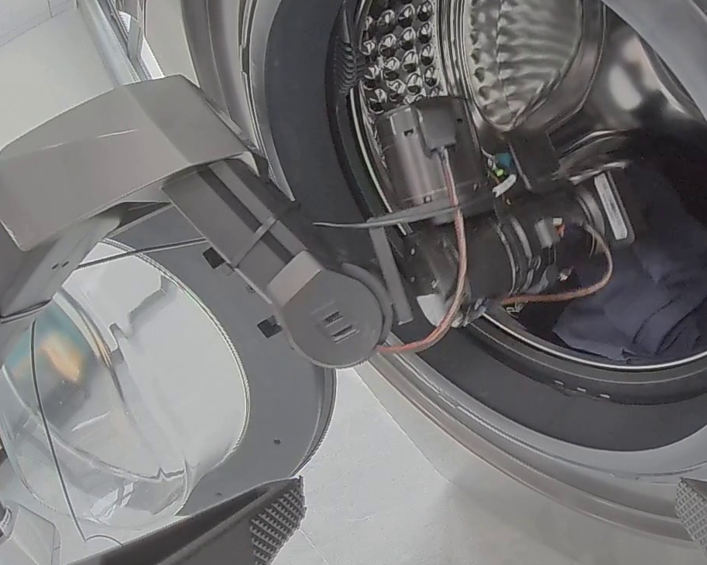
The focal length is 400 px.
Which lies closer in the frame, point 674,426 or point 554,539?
point 674,426

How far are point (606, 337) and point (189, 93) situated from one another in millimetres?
330

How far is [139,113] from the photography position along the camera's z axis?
0.201 m

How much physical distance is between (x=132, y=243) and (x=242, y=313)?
0.113m

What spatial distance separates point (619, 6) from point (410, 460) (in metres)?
0.746

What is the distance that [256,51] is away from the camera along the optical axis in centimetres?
20.0

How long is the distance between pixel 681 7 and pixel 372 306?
0.581 feet

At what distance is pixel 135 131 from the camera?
200 millimetres

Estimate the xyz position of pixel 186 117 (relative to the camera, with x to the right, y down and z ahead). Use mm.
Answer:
(-95, -88, 213)

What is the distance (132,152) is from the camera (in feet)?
0.655

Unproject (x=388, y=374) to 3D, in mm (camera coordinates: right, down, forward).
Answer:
(33, 92, 399)

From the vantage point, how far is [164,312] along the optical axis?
1.171 ft

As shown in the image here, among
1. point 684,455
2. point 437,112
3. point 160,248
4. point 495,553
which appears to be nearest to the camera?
point 684,455

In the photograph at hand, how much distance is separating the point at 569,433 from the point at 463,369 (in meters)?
0.106

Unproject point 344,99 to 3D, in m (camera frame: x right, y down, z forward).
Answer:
(-0.011, -0.130, 0.278)

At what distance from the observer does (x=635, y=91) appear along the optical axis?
0.928 ft

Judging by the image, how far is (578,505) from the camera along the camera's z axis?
0.817 ft

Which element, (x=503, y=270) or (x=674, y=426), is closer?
(x=674, y=426)

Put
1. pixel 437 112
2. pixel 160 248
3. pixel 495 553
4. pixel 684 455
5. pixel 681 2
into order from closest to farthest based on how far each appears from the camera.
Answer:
pixel 681 2, pixel 684 455, pixel 437 112, pixel 160 248, pixel 495 553

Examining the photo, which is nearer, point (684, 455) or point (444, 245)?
point (684, 455)

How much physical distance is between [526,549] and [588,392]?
351mm

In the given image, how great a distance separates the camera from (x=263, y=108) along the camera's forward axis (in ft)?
0.779

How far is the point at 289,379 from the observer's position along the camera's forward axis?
0.386 meters
